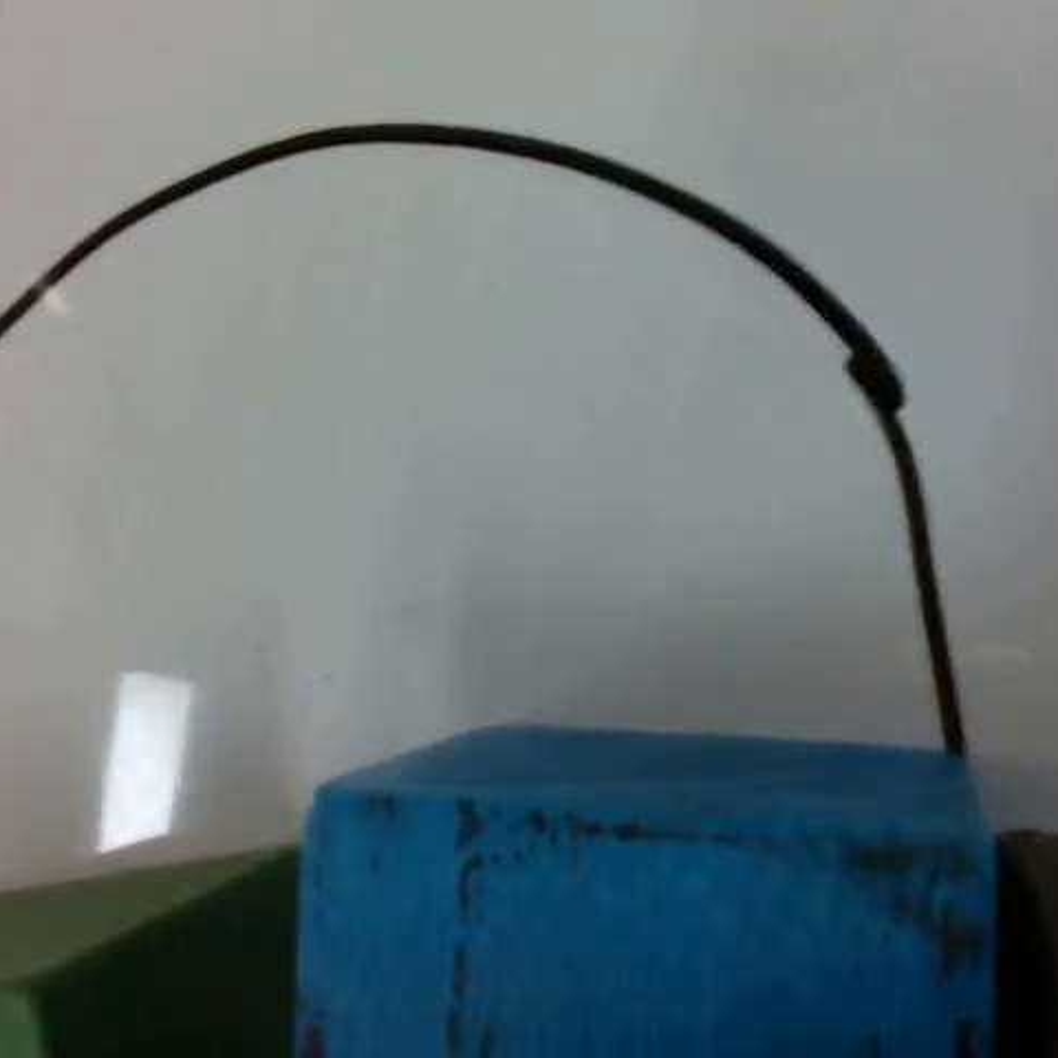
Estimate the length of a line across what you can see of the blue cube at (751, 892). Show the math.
Physical span ≈ 5.2 cm
Opposite edges: (303, 892), (995, 892)
Span in pixels = 995 - 303 = 692 px
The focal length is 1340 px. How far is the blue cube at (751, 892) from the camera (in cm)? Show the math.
Depth = focal length * physical span / span in pixels = 1340 * 5.2 / 692 = 10.1 cm
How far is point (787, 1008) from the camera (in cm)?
9.7
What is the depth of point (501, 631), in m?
0.157
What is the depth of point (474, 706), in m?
0.158
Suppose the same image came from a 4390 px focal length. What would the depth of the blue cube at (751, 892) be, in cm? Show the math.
Depth = focal length * physical span / span in pixels = 4390 * 5.2 / 692 = 33.0 cm
